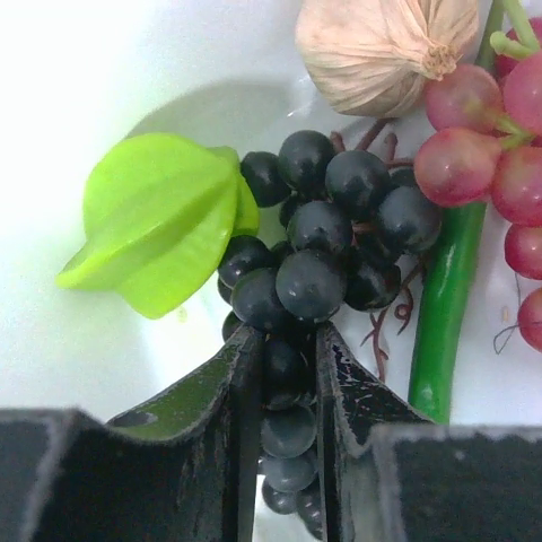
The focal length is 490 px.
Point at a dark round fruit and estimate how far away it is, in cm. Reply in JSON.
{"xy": [259, 163], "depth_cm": 15.2}
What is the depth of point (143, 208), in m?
0.163
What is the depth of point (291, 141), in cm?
14.7
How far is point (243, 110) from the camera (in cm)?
17.0
